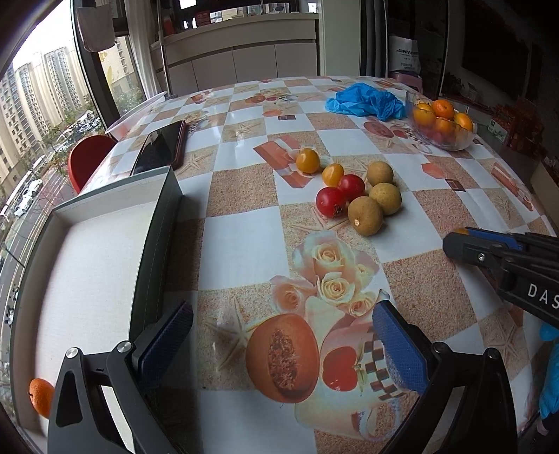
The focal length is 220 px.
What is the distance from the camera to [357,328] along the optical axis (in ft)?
0.37

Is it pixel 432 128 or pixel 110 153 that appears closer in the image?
pixel 432 128

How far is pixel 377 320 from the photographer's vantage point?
97mm

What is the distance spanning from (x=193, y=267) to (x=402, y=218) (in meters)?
0.17

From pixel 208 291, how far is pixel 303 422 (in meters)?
0.10

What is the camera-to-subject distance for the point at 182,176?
224 millimetres

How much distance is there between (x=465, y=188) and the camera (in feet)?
0.60

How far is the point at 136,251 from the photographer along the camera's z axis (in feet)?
0.51

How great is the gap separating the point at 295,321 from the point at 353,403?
0.06 metres

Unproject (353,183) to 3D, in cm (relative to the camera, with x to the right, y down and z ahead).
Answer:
(5.9, -3.5, 16.4)

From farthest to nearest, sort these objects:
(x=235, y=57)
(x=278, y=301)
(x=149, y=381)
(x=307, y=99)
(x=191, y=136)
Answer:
(x=235, y=57), (x=307, y=99), (x=191, y=136), (x=278, y=301), (x=149, y=381)

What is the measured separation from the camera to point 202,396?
90mm

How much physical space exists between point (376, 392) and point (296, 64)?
1.68 metres

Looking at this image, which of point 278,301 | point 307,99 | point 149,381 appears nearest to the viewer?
point 149,381

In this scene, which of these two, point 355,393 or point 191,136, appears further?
point 191,136

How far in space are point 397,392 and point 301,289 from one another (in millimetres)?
90

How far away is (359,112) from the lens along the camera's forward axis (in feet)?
0.95

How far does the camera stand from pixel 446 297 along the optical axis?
11.2 cm

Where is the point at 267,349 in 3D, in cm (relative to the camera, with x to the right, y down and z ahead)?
(-0.7, 6.9, 10.9)

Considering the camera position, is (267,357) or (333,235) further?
(333,235)

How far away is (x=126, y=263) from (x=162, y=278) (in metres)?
0.05

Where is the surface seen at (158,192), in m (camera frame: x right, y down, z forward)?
(-0.120, -0.036, 0.189)

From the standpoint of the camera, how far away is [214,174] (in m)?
0.22
